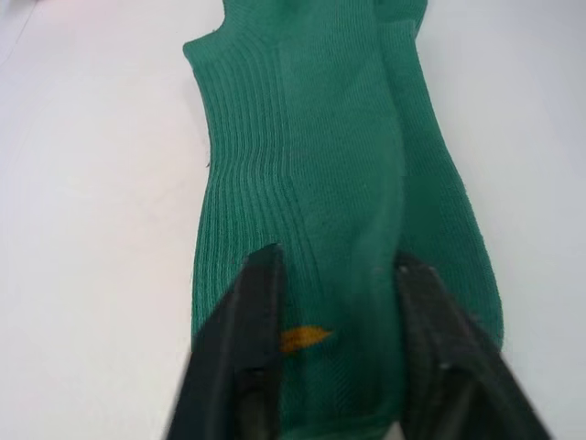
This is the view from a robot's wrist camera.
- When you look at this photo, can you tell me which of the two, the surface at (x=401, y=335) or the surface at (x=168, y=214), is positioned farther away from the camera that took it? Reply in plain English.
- The more distant is the surface at (x=168, y=214).
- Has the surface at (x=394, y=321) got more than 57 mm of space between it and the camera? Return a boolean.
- true
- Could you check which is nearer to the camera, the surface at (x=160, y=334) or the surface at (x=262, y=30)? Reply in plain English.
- Looks like the surface at (x=160, y=334).
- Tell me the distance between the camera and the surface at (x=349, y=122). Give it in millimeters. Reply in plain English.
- Estimated at 119 mm.
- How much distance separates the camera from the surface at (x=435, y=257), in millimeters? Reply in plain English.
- Looks like 95 mm.
